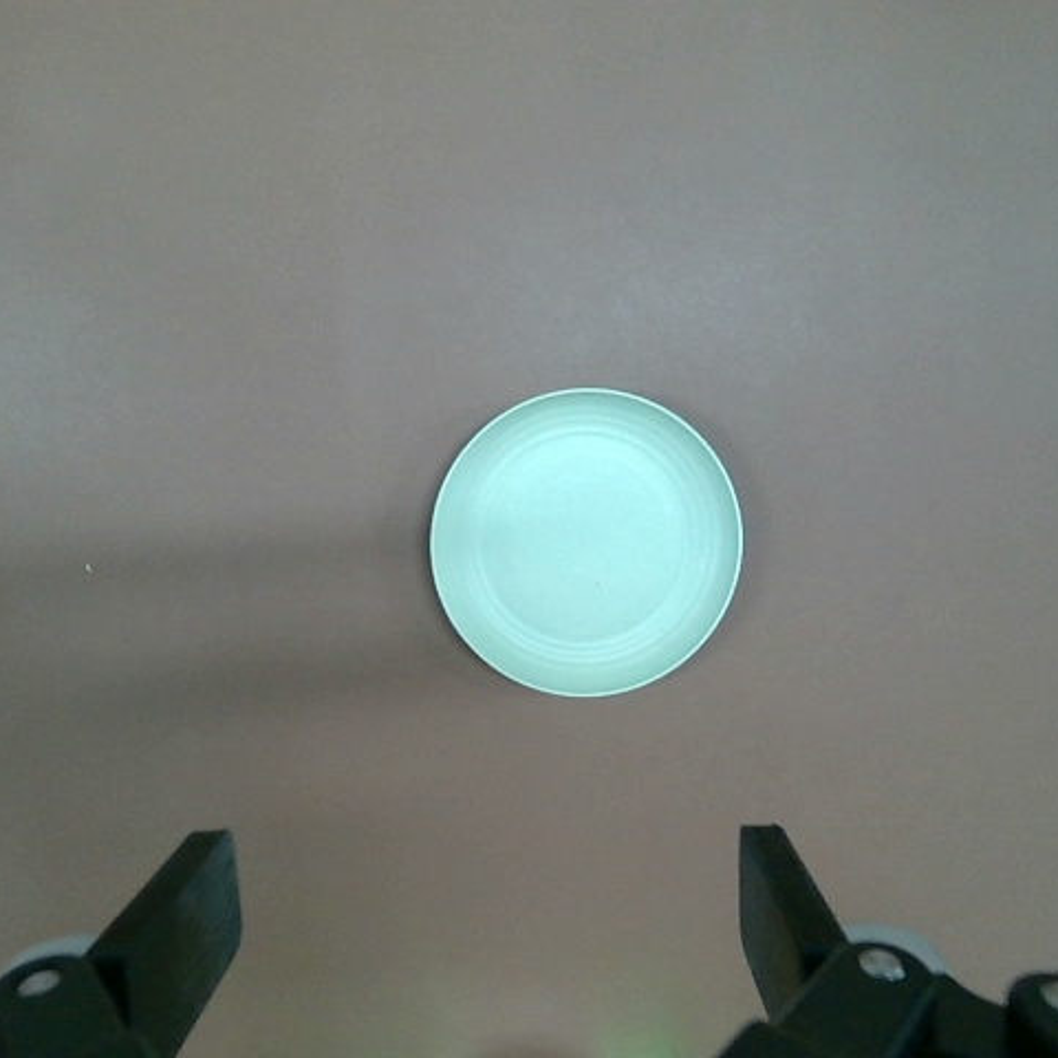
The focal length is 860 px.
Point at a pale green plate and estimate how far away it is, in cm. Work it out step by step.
Position in the image: (589, 545)
Edge pixels: (475, 654), (696, 432)
Span in the image = √((696 − 475)² + (654 − 432)²) = 313 px
Actual span ≈ 22.5 cm
Depth = focal length × actual span ÷ span in the image = 860 × 22.5 ÷ 313 = 61.8 cm
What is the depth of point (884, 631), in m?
0.647
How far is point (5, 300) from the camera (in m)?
0.598
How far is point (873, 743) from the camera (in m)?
0.660
